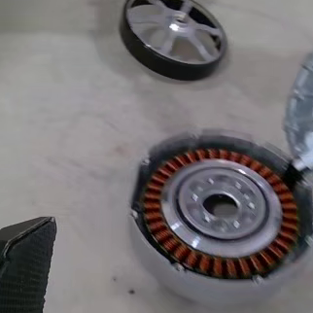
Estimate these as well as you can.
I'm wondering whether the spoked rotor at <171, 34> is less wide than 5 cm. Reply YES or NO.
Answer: NO
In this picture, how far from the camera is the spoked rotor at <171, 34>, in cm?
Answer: 28.2
